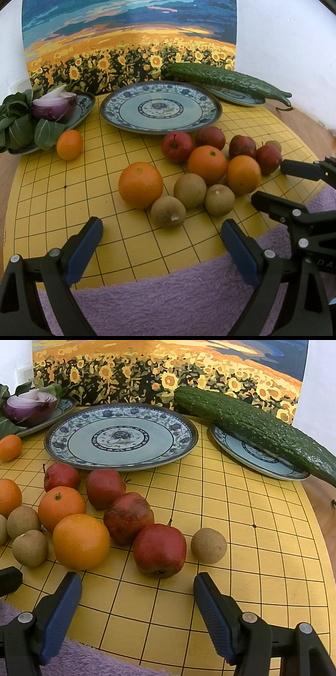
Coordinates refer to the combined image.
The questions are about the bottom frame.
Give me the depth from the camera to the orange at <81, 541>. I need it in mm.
about 112mm

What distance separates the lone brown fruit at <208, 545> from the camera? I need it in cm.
about 12.1cm

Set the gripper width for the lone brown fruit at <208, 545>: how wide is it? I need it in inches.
about 0.9in

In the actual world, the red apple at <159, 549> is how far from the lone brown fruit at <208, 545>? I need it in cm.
about 3.4cm

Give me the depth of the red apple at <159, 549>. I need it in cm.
about 10.8cm

